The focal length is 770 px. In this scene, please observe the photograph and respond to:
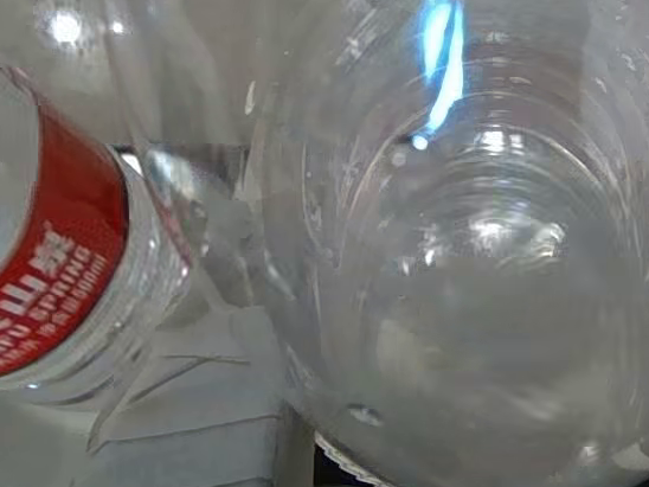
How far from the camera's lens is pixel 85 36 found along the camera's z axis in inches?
10.55

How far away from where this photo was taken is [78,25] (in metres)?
0.27

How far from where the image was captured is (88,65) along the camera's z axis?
0.26 metres

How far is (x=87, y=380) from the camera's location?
0.19 metres

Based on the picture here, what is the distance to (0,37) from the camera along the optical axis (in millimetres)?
275

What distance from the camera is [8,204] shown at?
0.453 feet

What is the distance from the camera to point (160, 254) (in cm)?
18.9

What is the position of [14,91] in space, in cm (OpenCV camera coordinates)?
(-5.5, -2.7, 14.1)

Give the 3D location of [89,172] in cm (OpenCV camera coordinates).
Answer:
(-4.8, -1.5, 16.3)

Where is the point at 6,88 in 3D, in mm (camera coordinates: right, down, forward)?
(-55, -27, 138)

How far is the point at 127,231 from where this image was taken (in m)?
0.18

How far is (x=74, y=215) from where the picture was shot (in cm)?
15.6
